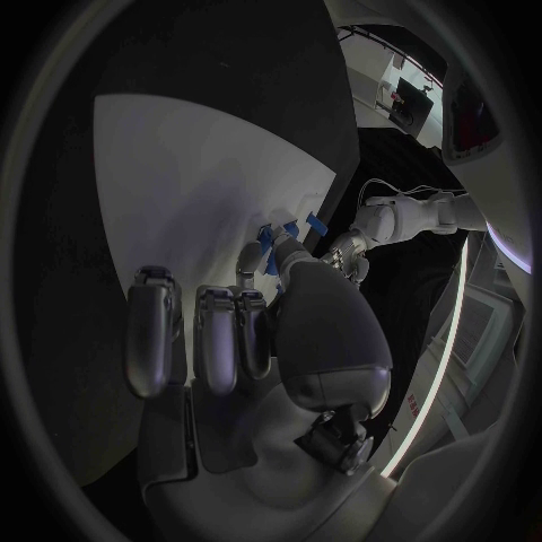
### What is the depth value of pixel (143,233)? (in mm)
~71mm

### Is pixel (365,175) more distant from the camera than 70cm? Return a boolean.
true

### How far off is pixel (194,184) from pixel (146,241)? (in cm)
~4.1cm

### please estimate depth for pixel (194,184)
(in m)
~0.085m

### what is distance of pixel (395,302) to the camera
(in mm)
~764mm

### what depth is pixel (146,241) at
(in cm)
~7.5cm

